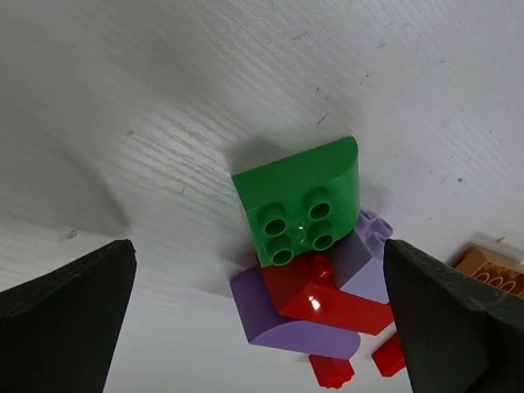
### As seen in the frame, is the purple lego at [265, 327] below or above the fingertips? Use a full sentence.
The purple lego at [265, 327] appears below the fingertips in the frame.

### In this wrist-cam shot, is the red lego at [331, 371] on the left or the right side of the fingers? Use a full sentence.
With respect to the fingers, the red lego at [331, 371] is located on the right.

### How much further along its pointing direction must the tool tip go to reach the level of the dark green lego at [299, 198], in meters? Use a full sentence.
Projected onto the approach axis, the distance from the fingertips to the dark green lego at [299, 198] comes to 0.010 meters.

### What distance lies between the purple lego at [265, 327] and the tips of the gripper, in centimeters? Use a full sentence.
Measured at the fingertips, my distance to the purple lego at [265, 327] is 3.7 centimeters.

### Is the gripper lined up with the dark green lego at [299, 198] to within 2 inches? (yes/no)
Yes

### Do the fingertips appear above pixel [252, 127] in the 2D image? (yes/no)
No.

